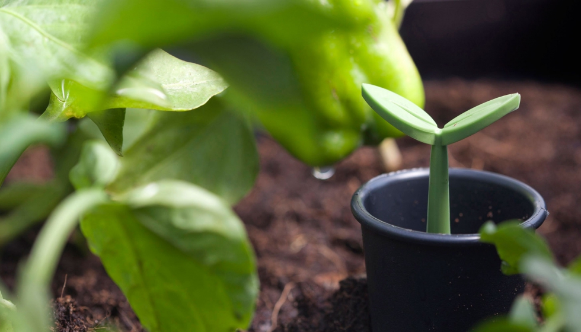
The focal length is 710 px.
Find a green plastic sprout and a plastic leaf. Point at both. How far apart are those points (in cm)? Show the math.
Green plastic sprout: at (437, 139), depth: about 26.6 cm
Plastic leaf: at (401, 113), depth: about 26.8 cm
Gap in the image plane: about 1.6 cm
Depth gap = 26.8 - 26.6 = 0.2 cm
Total distance = sqrt(gap in the image plane^2 + depth gap^2) = sqrt(1.6^2 + 0.2^2) = 1.6 cm
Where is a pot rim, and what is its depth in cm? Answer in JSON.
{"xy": [440, 237], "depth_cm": 25.8}
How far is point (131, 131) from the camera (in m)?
0.398
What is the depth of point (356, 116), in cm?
36.8
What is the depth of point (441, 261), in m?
0.263
